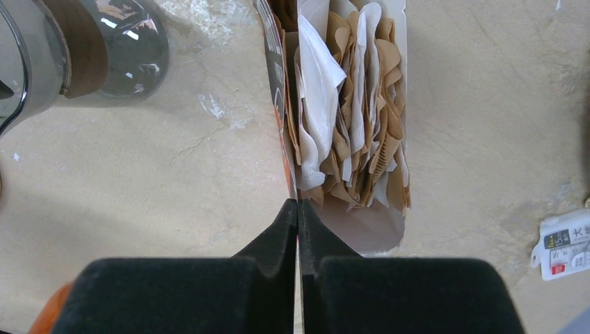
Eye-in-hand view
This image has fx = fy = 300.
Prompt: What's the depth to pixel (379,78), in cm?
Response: 13.4 centimeters

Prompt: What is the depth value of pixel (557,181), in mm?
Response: 292 millimeters

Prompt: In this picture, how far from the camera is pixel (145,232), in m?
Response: 0.299 meters

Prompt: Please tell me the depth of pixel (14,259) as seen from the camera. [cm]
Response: 30.6 centimeters

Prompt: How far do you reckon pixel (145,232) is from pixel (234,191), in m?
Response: 0.102 meters

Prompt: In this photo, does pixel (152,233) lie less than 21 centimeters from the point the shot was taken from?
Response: No

